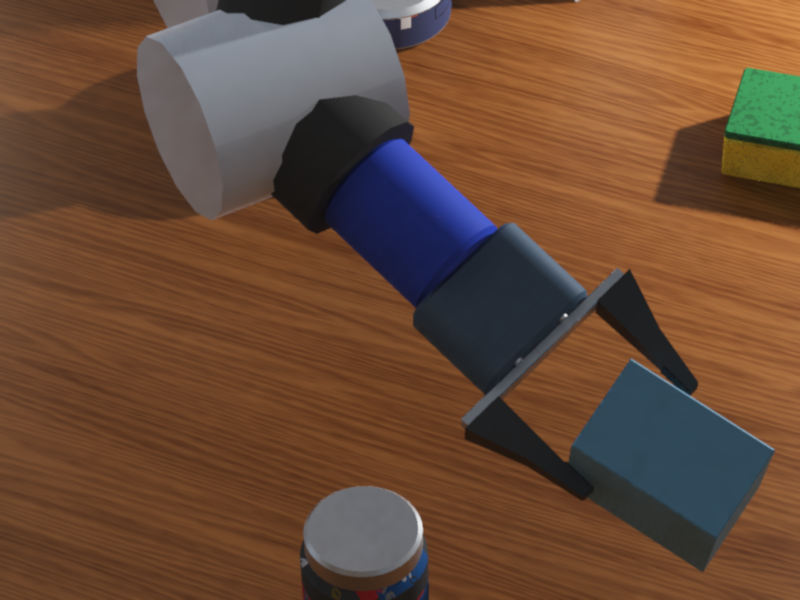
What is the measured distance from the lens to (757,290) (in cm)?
176.1

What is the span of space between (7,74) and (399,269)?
482 millimetres

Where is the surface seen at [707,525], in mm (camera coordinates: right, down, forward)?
(157, 115, 1467)

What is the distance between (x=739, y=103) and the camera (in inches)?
71.91

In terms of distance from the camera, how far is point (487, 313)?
1527 mm

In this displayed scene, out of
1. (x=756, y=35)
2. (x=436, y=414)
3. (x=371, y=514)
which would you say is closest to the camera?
(x=371, y=514)

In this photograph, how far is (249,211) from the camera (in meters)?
1.819

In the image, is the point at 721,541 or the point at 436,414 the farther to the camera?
the point at 436,414

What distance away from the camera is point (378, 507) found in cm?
147.2

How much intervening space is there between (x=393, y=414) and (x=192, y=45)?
0.914 feet

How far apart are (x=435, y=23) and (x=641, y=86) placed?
14.5 cm

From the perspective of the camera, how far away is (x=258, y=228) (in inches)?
71.18

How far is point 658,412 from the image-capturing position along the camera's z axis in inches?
58.50

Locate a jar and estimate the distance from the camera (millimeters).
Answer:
[364,548], 1453 millimeters

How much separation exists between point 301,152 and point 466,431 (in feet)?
0.568

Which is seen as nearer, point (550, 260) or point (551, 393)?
point (550, 260)

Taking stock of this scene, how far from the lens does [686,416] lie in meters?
1.485

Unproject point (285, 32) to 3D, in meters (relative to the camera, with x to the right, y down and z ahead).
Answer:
(-0.061, -0.143, 1.542)
